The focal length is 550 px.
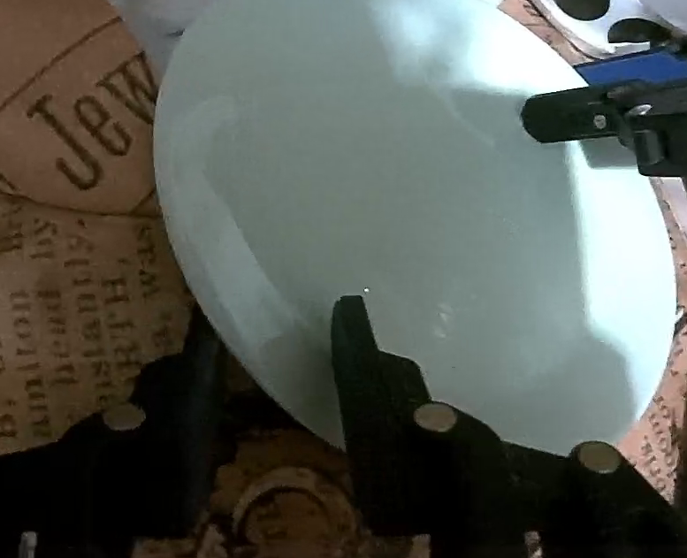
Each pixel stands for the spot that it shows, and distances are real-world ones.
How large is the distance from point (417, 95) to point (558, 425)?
10.7 cm

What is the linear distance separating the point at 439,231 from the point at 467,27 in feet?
0.239

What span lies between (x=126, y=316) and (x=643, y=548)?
0.114 metres

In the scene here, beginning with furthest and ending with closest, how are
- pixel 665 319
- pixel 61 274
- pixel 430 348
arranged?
pixel 665 319, pixel 430 348, pixel 61 274

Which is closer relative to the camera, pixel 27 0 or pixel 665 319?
pixel 27 0

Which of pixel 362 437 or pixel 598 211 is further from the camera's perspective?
pixel 598 211

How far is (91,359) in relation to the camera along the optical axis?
0.115 metres

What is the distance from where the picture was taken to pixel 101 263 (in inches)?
4.82

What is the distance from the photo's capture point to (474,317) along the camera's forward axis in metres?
0.149

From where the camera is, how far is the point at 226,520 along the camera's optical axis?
112mm

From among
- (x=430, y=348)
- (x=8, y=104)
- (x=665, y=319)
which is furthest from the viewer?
(x=665, y=319)

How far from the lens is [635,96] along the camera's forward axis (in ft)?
0.383

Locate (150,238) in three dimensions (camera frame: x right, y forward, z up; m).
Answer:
(-0.048, 0.128, 0.009)

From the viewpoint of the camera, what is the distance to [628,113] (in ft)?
0.381

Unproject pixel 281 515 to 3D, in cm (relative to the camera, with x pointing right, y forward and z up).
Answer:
(-1.3, 11.6, -5.5)

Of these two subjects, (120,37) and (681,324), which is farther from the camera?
(681,324)

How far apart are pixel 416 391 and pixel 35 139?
97 millimetres

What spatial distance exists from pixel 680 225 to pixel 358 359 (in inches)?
7.43

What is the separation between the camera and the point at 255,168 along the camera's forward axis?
12.8 cm

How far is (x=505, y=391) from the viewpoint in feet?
0.464

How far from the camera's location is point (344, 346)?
10.2cm

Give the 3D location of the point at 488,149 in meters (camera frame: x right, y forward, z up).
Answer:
(0.048, 0.170, 0.041)

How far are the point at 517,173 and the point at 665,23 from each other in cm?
11.5
